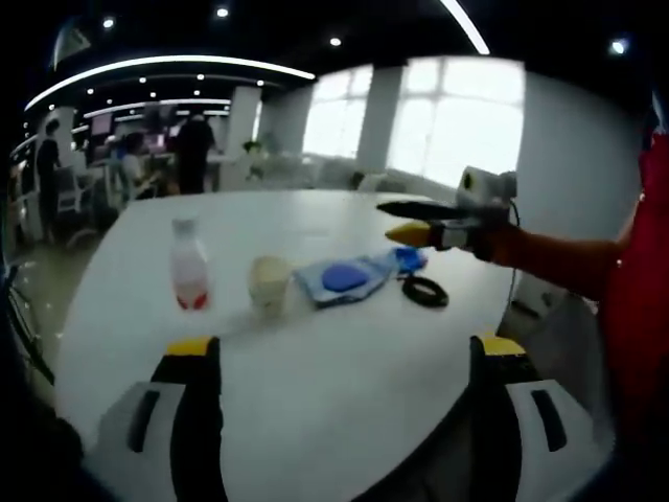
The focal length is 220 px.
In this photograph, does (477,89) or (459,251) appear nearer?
(459,251)

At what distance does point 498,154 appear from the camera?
5.849ft

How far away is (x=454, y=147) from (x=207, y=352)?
2769mm

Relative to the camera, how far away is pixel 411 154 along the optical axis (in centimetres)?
265.6

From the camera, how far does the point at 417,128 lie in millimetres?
2494

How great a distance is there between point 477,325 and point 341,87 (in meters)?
4.34

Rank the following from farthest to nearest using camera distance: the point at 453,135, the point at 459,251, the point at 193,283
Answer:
the point at 453,135 > the point at 459,251 > the point at 193,283

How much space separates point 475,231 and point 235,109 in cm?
612.5

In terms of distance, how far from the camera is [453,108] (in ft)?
6.70

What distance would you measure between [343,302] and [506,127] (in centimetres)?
250.9

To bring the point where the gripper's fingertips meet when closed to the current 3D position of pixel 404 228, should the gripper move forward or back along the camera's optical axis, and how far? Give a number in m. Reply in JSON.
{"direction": "forward", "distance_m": 0.113}

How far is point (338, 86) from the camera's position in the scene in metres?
3.44

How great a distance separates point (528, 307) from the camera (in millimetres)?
1662

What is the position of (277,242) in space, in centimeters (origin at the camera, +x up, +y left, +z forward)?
(0.7, 17.9, 58.7)

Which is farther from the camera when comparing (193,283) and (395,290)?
(395,290)

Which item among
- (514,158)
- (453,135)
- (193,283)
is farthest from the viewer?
(453,135)

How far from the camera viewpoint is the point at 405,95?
2499 millimetres

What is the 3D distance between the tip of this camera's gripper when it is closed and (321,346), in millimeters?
198

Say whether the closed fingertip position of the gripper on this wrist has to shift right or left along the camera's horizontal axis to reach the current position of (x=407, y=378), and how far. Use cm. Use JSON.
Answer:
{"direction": "right", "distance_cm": 9.1}

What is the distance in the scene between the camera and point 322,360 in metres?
0.27

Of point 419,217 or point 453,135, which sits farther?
point 453,135

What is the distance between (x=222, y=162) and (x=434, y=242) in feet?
10.22

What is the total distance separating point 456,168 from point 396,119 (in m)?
1.13

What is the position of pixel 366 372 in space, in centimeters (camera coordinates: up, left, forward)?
(-17.2, -3.1, 26.2)

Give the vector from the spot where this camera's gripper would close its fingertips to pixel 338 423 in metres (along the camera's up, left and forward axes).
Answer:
(-0.147, 0.003, 0.063)

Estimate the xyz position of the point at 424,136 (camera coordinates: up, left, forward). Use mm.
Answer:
(1373, -1038, 2438)

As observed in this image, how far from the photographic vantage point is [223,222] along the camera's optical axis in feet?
2.13
